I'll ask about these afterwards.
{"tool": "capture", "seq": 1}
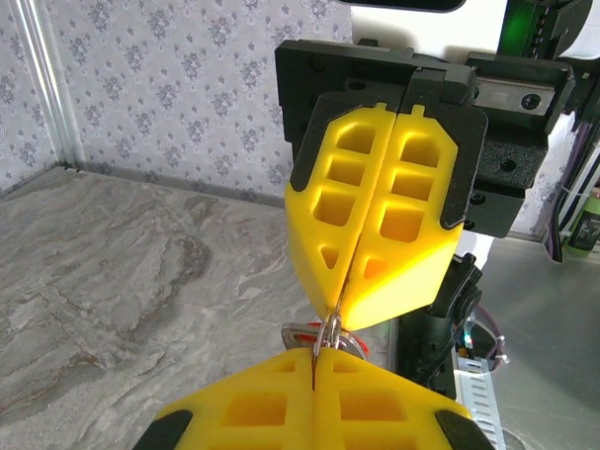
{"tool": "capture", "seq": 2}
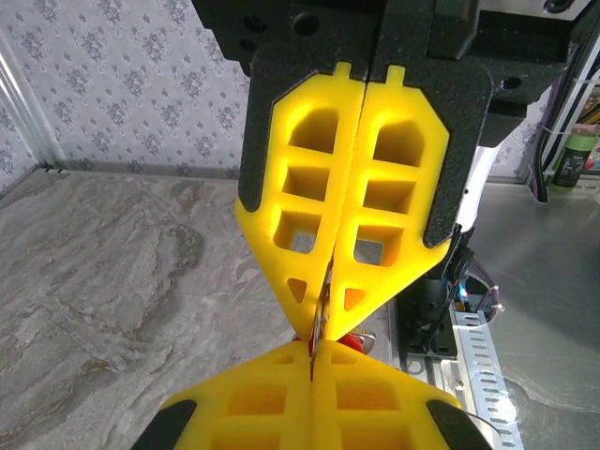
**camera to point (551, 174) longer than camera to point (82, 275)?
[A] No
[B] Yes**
B

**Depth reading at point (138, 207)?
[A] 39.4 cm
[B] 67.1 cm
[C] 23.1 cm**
B

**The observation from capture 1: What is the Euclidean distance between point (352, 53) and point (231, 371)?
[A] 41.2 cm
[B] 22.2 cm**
A

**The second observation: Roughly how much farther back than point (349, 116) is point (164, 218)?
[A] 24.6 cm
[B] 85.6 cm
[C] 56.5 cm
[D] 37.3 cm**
C

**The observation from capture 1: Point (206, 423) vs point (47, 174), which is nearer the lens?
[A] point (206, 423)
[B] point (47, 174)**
A

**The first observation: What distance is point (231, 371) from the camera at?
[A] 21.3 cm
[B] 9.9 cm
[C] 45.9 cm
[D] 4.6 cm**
C

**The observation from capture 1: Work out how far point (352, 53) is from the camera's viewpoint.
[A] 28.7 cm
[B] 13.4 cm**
B

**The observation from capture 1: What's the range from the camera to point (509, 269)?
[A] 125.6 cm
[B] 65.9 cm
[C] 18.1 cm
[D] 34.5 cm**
B

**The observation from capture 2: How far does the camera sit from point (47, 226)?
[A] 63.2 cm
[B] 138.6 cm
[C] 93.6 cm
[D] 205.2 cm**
A

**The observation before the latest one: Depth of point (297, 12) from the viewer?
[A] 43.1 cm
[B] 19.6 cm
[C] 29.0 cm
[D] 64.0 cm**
D

